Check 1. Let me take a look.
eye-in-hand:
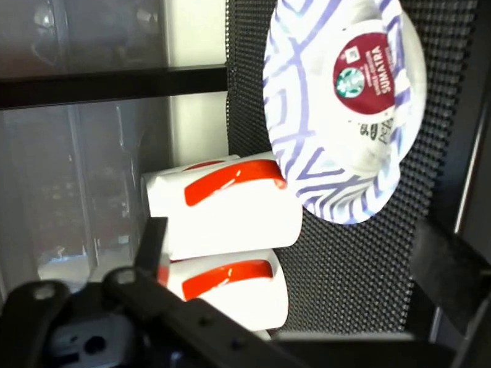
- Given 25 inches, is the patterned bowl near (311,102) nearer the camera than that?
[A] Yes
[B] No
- A
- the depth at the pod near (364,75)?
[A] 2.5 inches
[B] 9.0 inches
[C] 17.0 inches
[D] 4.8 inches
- B
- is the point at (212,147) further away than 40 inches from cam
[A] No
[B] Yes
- A
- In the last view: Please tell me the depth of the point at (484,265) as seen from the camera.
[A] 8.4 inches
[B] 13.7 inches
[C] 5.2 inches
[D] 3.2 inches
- C
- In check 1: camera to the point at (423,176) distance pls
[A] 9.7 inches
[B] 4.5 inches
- A
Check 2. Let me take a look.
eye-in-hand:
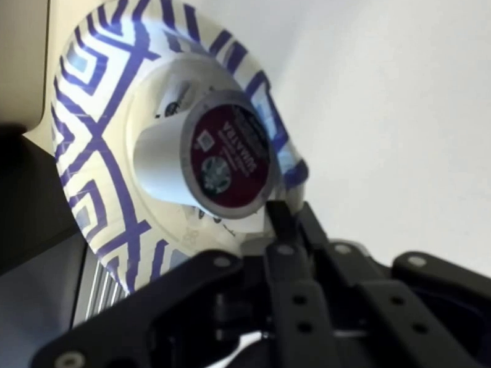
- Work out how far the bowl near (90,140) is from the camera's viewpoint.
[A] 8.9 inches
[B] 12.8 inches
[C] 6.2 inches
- A
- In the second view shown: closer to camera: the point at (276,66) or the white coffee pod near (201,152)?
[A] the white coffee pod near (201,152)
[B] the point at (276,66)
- A
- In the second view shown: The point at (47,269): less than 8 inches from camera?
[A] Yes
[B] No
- B
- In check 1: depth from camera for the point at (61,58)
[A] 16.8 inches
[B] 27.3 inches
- A
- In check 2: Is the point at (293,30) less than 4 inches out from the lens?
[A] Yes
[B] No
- B
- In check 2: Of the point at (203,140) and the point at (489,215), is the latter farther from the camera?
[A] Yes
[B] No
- A
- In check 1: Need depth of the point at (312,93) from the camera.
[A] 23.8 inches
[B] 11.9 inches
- B
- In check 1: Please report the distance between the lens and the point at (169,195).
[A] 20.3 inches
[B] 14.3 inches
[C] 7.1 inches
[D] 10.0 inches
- B
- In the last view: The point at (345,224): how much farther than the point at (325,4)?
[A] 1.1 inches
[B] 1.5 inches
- B
